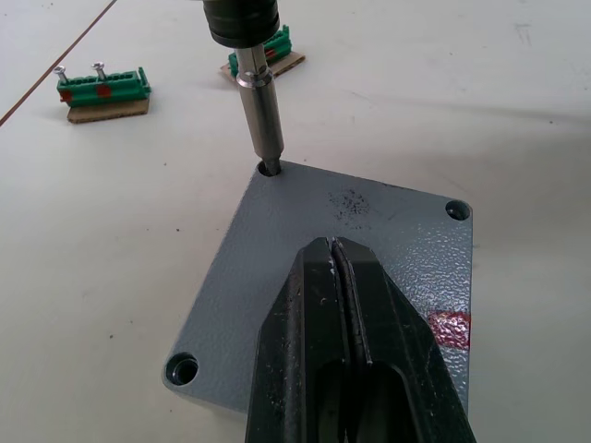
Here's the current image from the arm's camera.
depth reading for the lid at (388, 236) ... 110 millimeters
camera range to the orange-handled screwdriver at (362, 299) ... can't see any orange-handled screwdriver
